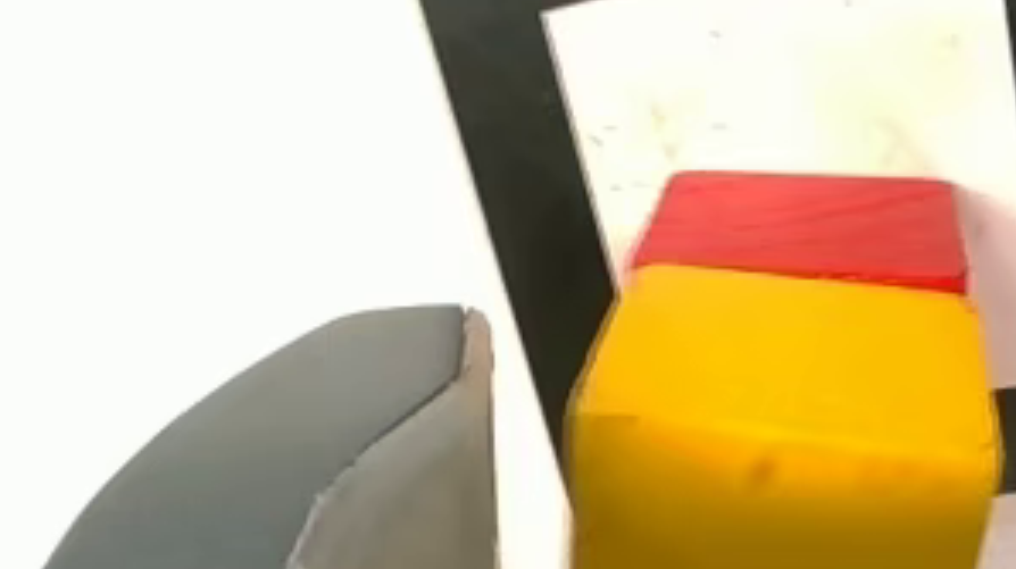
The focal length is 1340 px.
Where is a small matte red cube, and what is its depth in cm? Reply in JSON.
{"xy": [796, 236], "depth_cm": 17.1}
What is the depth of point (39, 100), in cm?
21.9
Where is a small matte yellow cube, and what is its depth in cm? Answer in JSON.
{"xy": [779, 519], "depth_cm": 13.1}
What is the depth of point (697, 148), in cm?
19.4
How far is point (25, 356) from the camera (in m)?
0.245
